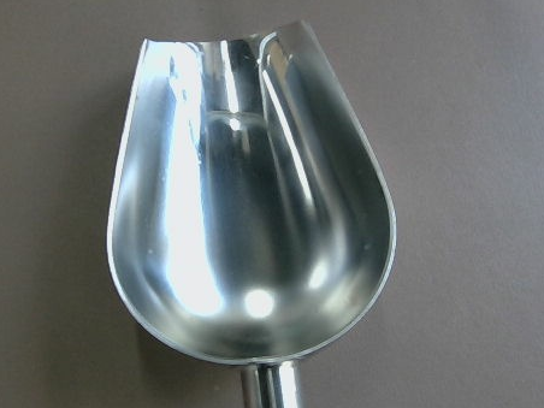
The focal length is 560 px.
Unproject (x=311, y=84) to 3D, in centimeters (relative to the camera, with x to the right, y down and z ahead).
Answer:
(1.5, -4.6, 21.6)

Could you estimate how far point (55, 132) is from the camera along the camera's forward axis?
0.248 meters

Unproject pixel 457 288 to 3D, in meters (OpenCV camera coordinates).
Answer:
(0.075, 0.034, 0.229)

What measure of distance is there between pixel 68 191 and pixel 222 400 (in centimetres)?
11.0

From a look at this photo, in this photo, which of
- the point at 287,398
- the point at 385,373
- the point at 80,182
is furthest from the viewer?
the point at 80,182

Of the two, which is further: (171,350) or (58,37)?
(58,37)

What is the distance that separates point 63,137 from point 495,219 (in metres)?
0.191

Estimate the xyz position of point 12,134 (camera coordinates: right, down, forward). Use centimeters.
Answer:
(-11.8, -3.2, 24.7)

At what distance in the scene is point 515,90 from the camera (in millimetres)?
252

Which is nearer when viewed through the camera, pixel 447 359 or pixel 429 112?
pixel 447 359

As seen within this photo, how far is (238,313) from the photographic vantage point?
194 mm

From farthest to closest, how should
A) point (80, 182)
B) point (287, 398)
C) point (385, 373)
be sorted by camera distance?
point (80, 182), point (385, 373), point (287, 398)

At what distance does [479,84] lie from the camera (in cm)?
25.3

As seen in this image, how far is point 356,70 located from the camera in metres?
0.256

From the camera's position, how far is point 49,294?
0.228 meters

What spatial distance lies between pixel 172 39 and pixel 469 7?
0.457 ft

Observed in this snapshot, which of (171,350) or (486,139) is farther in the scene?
(486,139)

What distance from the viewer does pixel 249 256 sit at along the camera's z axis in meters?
0.201

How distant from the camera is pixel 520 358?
222 millimetres

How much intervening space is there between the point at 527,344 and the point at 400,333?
49mm

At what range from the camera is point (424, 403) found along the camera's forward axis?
218 mm

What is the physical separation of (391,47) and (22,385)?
21.6 centimetres

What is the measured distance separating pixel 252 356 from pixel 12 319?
108mm
